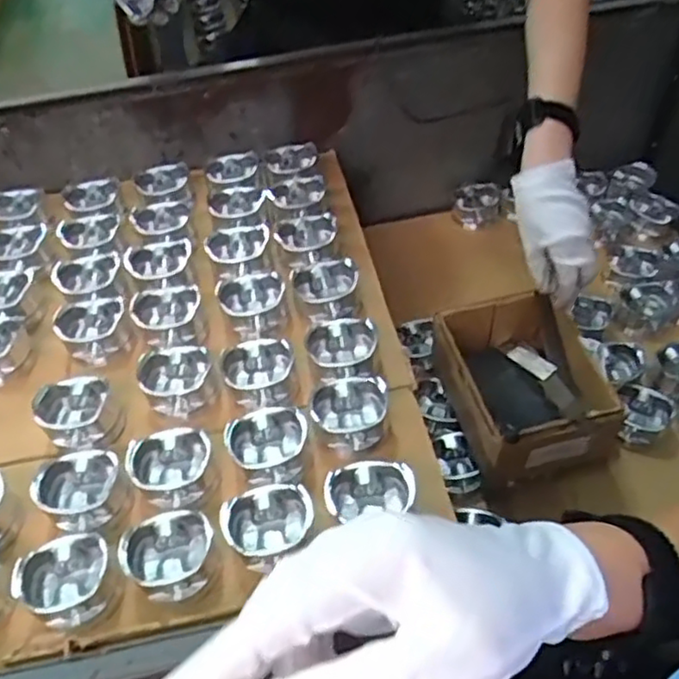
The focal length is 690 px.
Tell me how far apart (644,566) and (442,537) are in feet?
0.367

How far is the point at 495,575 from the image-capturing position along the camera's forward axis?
0.264m

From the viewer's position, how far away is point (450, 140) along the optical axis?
996 millimetres

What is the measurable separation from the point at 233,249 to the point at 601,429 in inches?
18.41

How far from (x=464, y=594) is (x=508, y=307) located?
2.006ft

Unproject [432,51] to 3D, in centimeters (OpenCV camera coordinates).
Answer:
(13.4, -41.8, 100.2)

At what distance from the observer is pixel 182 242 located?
83.0 centimetres

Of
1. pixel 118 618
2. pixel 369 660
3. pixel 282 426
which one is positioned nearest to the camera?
pixel 369 660

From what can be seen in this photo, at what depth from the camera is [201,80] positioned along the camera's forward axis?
3.020 feet

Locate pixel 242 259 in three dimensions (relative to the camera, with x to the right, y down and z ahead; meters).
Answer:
(-0.115, -0.095, 0.821)

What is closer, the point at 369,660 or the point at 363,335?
the point at 369,660

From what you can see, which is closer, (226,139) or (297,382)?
(297,382)

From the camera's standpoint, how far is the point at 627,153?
4.340ft

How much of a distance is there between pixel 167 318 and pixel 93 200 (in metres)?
0.258

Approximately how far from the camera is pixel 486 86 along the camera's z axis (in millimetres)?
1019

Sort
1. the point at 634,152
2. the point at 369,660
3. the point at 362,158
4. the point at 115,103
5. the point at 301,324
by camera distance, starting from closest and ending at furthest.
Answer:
the point at 369,660 → the point at 301,324 → the point at 115,103 → the point at 362,158 → the point at 634,152

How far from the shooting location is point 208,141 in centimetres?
98.0

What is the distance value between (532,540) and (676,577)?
0.088 metres

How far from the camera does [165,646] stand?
0.465 metres

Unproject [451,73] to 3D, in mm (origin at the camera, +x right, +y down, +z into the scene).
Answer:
(166, -392, 1020)

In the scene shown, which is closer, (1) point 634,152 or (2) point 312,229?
(2) point 312,229

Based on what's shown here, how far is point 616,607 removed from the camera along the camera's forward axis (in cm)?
31.6

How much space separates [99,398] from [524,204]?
48.7 centimetres
